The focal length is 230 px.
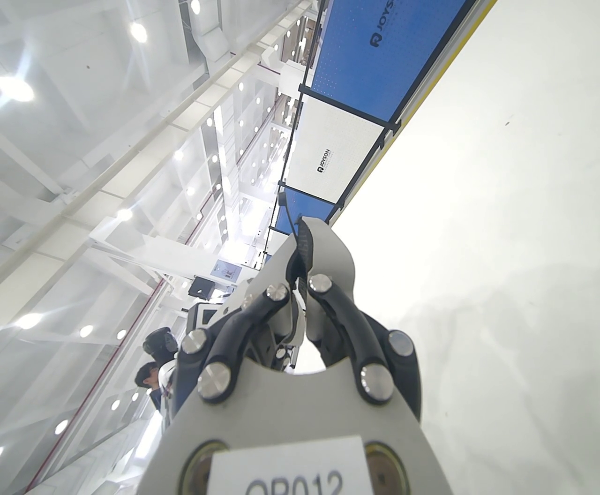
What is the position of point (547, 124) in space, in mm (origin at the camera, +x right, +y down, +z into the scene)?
(176, -81, 153)

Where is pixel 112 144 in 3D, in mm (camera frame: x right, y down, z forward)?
(-5668, -2696, 6092)

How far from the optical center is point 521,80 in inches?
7.38

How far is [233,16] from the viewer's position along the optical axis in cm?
749.4

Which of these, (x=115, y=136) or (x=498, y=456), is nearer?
(x=498, y=456)

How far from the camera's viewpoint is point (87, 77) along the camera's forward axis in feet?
16.486

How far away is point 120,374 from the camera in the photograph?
739.2 centimetres

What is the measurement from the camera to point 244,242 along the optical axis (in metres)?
8.694

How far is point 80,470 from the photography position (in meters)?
6.258

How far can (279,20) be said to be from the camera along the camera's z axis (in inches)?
359.57

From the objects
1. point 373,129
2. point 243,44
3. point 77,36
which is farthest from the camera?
point 243,44

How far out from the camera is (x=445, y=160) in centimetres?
25.4

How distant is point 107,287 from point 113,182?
3.348m

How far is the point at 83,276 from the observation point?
5799mm

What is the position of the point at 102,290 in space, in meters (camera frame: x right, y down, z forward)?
(-6.332, 1.696, 6.457)

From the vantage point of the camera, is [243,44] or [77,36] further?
[243,44]

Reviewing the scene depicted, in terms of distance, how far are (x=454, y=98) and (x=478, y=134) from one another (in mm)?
104

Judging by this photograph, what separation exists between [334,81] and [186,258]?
5262mm

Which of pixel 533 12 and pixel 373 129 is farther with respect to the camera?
pixel 373 129

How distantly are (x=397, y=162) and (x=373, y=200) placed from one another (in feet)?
0.272

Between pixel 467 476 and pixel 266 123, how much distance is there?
10393mm

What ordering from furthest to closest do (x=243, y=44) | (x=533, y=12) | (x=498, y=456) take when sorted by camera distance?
(x=243, y=44), (x=533, y=12), (x=498, y=456)

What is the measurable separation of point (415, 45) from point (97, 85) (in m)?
7.469
